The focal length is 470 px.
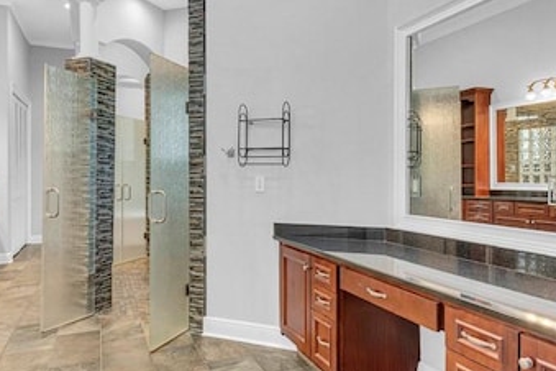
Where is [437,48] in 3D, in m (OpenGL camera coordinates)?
(0.86, 0.74, -2.48)

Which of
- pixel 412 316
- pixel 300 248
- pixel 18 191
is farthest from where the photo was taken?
pixel 18 191

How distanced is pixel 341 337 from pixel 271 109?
1.58 m

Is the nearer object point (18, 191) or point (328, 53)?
point (328, 53)

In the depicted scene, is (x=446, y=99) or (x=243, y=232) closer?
(x=446, y=99)

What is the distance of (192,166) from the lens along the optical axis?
3530mm

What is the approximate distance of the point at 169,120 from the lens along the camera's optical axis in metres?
3.50

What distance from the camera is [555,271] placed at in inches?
70.6

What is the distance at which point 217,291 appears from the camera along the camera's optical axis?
3.44 m

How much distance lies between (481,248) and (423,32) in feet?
4.01

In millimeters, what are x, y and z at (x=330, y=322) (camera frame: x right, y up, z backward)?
(285, -731, -2497)

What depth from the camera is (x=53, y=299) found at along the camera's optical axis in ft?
12.1

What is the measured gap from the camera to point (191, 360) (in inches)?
120

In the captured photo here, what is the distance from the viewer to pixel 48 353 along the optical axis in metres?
3.19

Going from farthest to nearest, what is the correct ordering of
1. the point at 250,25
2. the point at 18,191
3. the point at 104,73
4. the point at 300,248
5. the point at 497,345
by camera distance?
the point at 18,191 > the point at 104,73 > the point at 250,25 > the point at 300,248 > the point at 497,345

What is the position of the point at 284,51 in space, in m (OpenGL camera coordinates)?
(0.05, 0.91, -3.18)

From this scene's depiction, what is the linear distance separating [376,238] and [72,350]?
219 centimetres

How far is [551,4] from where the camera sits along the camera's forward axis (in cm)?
182

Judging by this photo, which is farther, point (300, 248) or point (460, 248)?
point (300, 248)

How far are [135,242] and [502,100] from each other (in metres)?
5.53

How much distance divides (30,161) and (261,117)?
5.90 metres

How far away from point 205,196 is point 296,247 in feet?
3.05

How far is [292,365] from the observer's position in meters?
2.94
